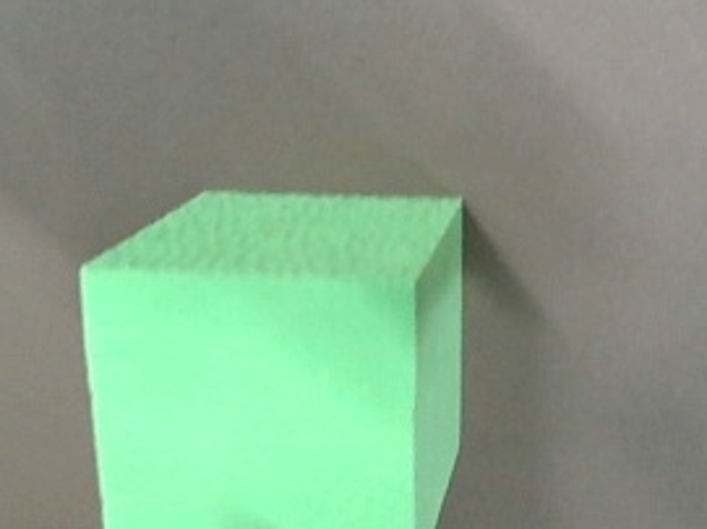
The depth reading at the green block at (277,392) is 7 in.
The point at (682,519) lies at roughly 9 in from the camera.
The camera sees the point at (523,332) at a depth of 9 in.
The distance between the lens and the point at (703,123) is 8 in.
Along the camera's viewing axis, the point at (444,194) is 9 in out.
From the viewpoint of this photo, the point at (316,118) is 9 in away.
